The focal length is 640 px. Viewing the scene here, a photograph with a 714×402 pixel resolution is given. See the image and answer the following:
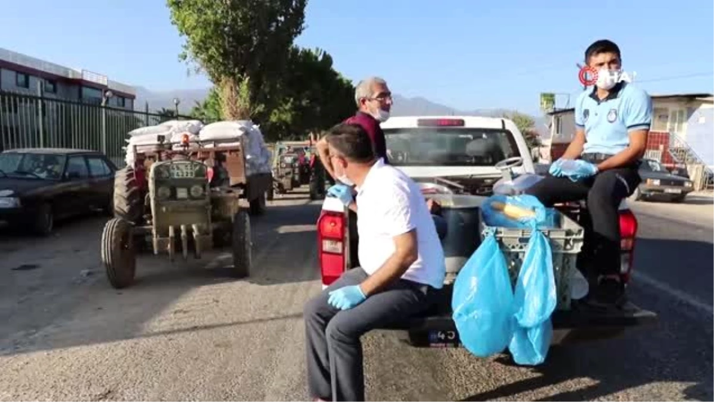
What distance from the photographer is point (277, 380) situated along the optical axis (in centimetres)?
453

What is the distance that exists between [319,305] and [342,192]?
995 mm

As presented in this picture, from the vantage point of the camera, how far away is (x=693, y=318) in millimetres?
6117

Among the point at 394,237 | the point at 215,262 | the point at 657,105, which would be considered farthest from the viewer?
the point at 657,105

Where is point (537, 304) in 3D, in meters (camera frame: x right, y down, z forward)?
(0.98, 0.56, 3.49)

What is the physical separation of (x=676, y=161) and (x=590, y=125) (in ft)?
91.8

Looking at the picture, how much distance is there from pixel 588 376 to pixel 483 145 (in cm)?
275

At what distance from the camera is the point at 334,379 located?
11.1 ft

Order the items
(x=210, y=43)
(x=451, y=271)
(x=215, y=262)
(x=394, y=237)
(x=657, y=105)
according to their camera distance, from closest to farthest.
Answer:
(x=394, y=237) < (x=451, y=271) < (x=215, y=262) < (x=210, y=43) < (x=657, y=105)

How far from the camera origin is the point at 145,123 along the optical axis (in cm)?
2169

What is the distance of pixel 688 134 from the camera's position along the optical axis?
33219mm

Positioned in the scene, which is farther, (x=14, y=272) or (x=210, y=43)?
(x=210, y=43)

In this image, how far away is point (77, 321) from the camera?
5977 millimetres

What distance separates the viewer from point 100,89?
52.4m

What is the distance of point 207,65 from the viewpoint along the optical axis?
2623cm

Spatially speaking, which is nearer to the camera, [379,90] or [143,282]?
[379,90]

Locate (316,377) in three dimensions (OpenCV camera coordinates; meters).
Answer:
(-0.22, 0.97, 3.53)

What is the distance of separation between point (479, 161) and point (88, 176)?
907cm

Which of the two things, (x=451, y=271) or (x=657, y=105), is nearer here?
(x=451, y=271)

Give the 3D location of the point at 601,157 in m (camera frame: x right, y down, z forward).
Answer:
(1.73, -0.31, 4.54)

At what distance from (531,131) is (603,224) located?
57596 millimetres

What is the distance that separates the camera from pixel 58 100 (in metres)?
15.6

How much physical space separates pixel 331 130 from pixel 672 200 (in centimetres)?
2051
